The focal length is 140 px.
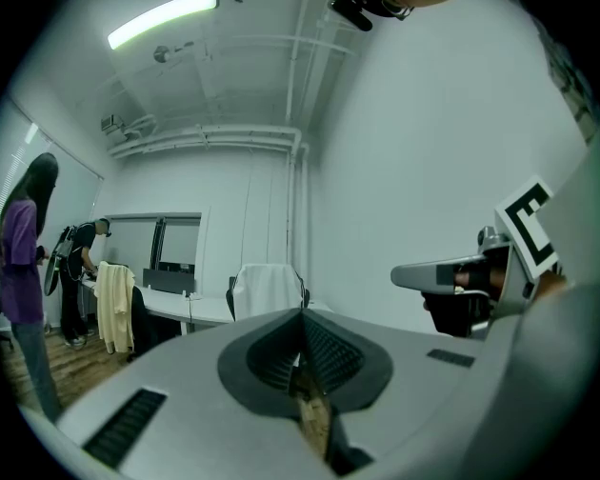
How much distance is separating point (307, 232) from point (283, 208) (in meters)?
0.43

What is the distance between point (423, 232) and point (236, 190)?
1.93 metres

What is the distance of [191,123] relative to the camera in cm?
162.4

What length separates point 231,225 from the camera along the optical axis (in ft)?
5.39

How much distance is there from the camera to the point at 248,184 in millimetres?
1770

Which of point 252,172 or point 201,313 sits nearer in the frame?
point 201,313

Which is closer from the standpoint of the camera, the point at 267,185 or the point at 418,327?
the point at 418,327

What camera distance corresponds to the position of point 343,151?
1294mm

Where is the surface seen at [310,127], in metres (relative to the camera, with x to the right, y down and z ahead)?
(0.187, -1.963, 2.109)

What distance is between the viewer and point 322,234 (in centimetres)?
182.7

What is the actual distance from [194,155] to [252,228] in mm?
1527

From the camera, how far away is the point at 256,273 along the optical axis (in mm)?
761

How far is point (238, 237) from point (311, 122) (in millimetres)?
2202

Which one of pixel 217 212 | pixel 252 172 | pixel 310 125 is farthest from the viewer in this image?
pixel 310 125

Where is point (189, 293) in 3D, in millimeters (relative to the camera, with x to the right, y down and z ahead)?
(-1248, 609, 1334)

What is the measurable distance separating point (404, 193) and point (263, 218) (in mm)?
1477

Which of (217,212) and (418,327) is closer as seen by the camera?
(418,327)

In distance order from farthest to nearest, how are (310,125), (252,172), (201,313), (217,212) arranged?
1. (310,125)
2. (252,172)
3. (217,212)
4. (201,313)

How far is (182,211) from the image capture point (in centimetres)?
153.7

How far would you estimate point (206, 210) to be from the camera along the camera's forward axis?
1.60m

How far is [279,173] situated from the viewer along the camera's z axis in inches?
73.88

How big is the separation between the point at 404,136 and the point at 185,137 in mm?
2525

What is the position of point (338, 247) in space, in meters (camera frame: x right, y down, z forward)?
(0.384, 0.072, 1.400)
